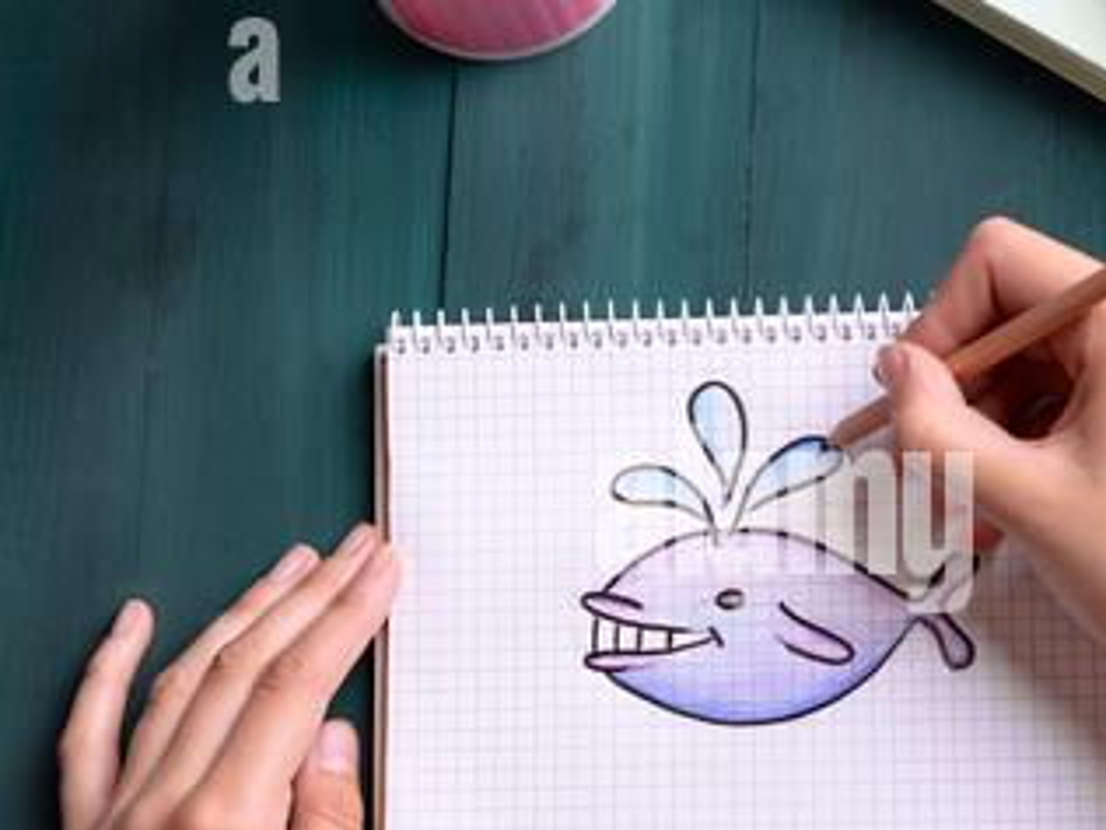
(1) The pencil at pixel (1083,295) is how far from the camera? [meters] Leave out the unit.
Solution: 0.596
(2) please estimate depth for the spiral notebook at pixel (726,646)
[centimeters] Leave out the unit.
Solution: 66.7
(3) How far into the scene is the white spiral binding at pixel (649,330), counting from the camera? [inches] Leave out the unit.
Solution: 26.8
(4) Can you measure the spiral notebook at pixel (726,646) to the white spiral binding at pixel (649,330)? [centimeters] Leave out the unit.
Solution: 8.6
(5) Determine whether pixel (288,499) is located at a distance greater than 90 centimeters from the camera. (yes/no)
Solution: No
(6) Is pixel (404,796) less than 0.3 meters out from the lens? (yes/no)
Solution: No
